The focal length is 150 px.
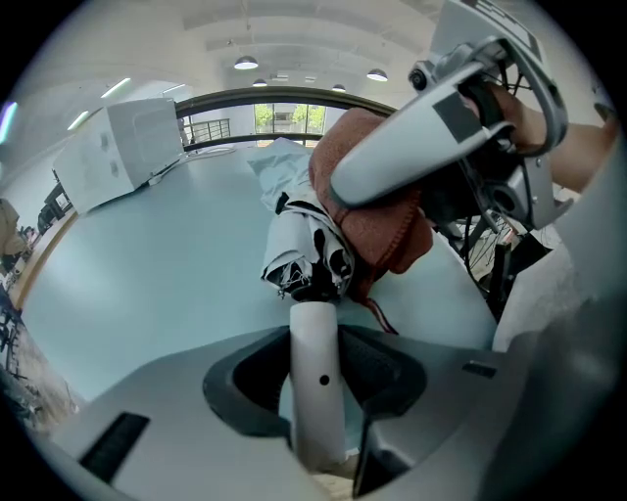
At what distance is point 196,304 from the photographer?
0.368 feet

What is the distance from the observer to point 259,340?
0.071 meters

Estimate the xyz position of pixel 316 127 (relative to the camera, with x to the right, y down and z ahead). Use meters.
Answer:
(0.153, -4.395, 4.313)

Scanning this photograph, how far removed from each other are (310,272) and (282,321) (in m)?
0.054

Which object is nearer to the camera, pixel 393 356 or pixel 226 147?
pixel 393 356

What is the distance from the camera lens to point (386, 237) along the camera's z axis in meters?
0.071

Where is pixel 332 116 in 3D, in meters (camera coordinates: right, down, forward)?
(0.703, -4.759, 4.104)

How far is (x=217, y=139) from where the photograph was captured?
0.550 metres

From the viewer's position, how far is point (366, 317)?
12.5 centimetres

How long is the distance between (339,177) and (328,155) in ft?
0.083

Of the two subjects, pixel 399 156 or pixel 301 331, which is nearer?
pixel 399 156

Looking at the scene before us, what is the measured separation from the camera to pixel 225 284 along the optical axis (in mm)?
131

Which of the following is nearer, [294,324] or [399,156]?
[399,156]

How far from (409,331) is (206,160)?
2.211 feet

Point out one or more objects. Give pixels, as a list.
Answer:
- pale blue worktop [148, 265]

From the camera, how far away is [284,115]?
3970 mm

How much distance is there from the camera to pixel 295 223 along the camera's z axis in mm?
101

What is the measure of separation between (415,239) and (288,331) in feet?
0.327
